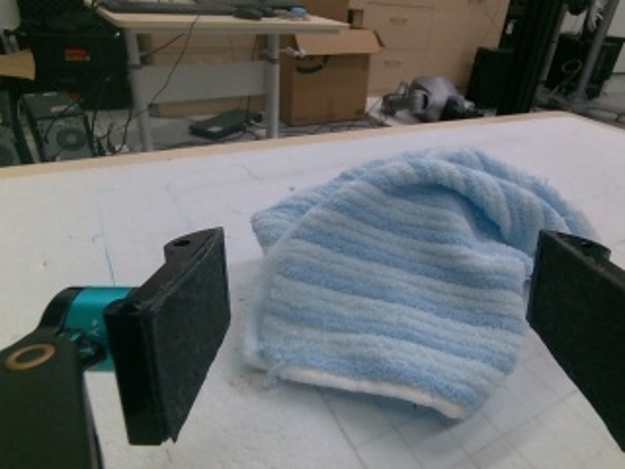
### Tell me how far into the scene pixel (395,323) sits, measured from the camera. Answer in mm. Just the number.
186

### Tell me how far into the scene pixel (596,20) sits, measured from the camera. Answer in mm. Just the number.
2981

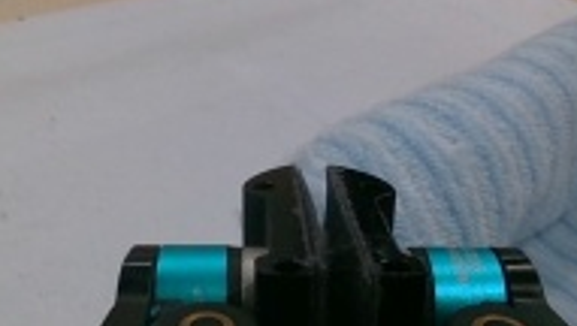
### Tell me how far into the scene pixel (58,230) sits, measured from the camera. Answer in mm. Just the number.
218

### Tell me how far into the scene pixel (182,164) sits, measured from the camera. Answer in mm. Just the number.
262

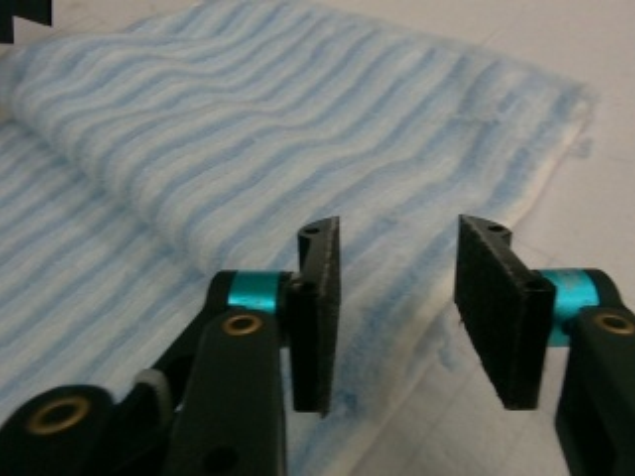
### Tell me how far into the scene pixel (217,20) sits, measured from the camera. Answer in mm. Just the number.
286

### Tell me how far into the scene pixel (407,197) sits, measured from the camera. Answer in mm. Just the number.
171

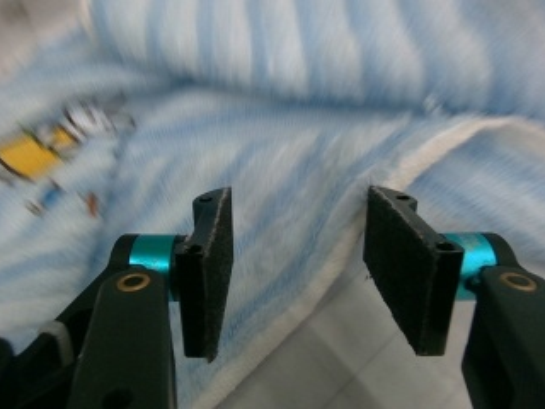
### Tell me how far into the scene pixel (515,339) sits, measured from the camera. Answer in mm. Just the number.
60

### Tell me how far into the scene pixel (189,299) sits, measured from the camera. Answer in mm. Just the number.
74

